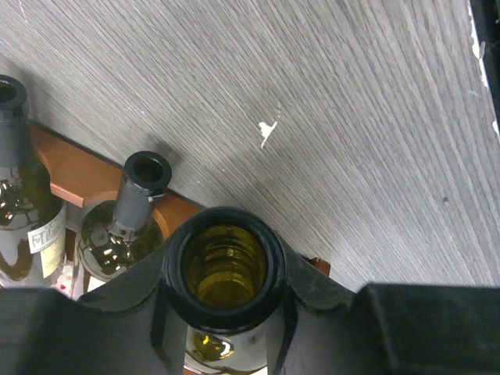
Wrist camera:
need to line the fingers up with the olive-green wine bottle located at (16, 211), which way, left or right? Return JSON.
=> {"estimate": "left"}
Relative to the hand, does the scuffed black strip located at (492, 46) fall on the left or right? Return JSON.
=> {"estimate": "right"}
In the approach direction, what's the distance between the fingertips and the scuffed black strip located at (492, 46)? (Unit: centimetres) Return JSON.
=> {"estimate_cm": 3.4}
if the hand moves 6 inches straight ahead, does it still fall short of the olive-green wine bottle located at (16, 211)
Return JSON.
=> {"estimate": false}
